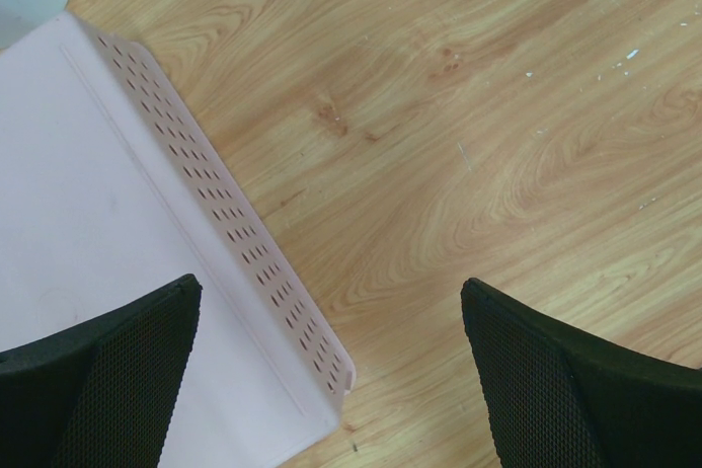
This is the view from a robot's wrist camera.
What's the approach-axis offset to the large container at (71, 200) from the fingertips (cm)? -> 7.5 centimetres ahead.
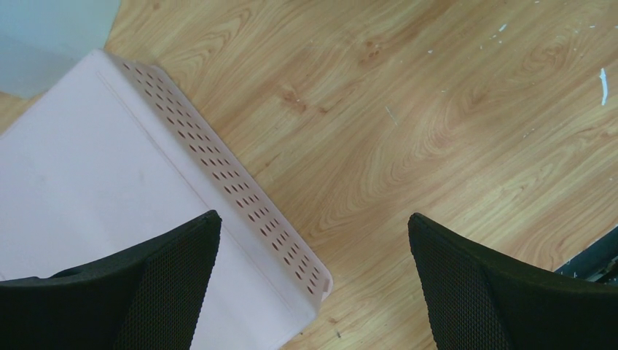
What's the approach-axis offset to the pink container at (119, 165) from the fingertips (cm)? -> 7.5 centimetres ahead.
